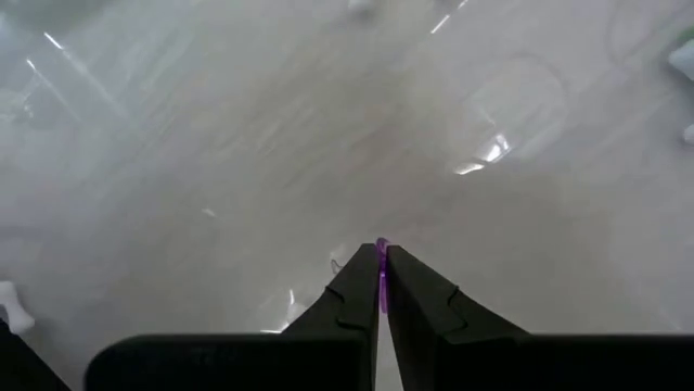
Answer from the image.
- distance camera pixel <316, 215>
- Approx. 14 centimeters.
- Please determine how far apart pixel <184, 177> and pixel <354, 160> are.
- Approx. 7 centimeters.
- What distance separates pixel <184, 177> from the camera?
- Approx. 15 centimeters.
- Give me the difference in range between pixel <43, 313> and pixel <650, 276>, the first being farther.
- Approx. 4 centimeters.
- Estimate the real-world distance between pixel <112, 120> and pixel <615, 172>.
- Approx. 20 centimeters.
